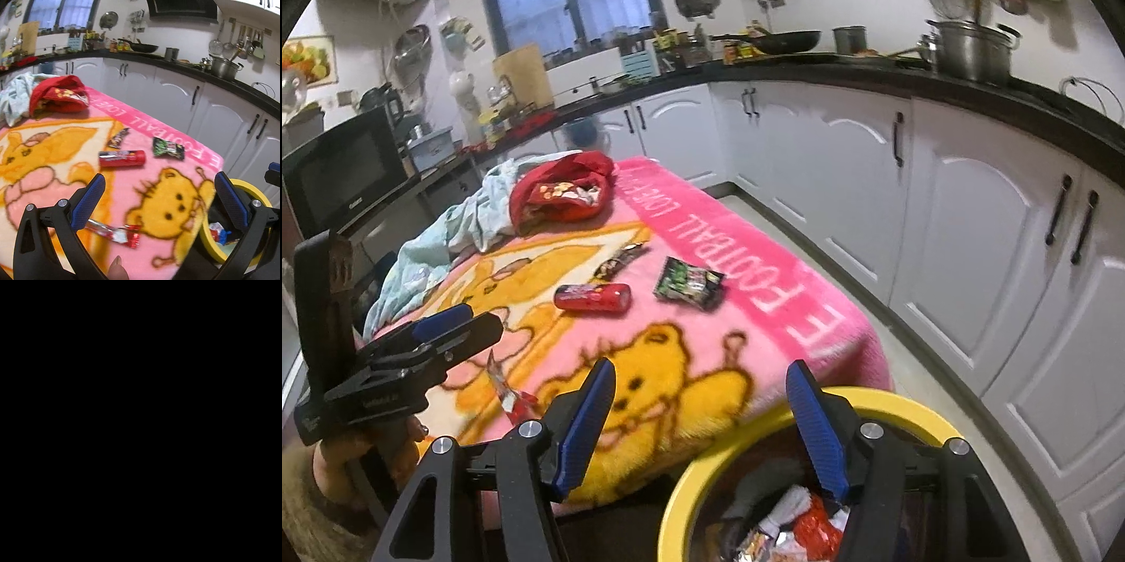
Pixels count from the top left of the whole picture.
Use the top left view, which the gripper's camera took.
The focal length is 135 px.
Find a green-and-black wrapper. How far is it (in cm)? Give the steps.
Position in the image: (169, 148)
Edge pixels: (152, 146), (184, 150)
Apparent size = sqrt((184 - 152)^2 + (150 - 146)^2) = 32 px
True size ≈ 7.8 cm
Depth = focal length * true size / apparent size = 135 * 7.8 / 32 = 32.9 cm
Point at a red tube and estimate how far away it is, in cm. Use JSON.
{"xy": [122, 158], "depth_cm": 23.9}
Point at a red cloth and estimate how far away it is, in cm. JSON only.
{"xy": [58, 97], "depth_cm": 29.4}
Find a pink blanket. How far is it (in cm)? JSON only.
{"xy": [180, 139], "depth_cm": 38.2}
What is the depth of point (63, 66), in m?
0.956
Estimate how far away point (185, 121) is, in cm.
89.9
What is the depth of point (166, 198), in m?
0.216
